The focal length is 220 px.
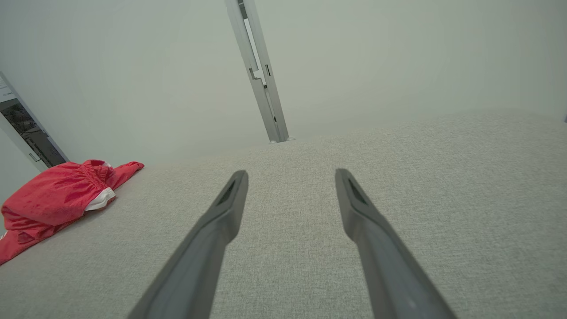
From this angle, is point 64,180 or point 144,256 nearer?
point 144,256

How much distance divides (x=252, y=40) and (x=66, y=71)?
0.721m

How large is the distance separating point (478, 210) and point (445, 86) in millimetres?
591

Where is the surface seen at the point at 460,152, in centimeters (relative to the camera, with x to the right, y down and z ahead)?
(25.4, -0.9, 30.9)

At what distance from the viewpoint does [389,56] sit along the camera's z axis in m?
0.636

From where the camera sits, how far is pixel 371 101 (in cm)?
70.6

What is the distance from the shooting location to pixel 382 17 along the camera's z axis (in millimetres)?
590

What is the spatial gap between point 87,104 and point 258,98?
689 millimetres

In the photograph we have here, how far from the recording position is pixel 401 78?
0.661 meters

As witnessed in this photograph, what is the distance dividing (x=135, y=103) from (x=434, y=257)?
0.972 m

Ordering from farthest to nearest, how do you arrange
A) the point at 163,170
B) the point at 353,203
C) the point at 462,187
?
1. the point at 163,170
2. the point at 462,187
3. the point at 353,203

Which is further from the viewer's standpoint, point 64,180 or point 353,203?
point 64,180

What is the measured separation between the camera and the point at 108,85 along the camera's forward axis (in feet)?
2.583

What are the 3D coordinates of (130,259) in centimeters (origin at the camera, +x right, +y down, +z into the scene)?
(-20.4, 13.6, 28.5)

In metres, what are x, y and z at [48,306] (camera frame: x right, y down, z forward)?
(-0.302, 0.191, 0.258)

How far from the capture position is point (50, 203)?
0.369 m

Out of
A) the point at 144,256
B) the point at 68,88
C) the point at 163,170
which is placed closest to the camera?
the point at 144,256

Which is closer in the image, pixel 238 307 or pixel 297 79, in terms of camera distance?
pixel 238 307

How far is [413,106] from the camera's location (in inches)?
27.52

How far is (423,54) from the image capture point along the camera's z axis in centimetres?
62.2

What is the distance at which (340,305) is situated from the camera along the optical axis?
7.26 inches

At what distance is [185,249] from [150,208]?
1.221 feet

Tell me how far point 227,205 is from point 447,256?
21.4cm
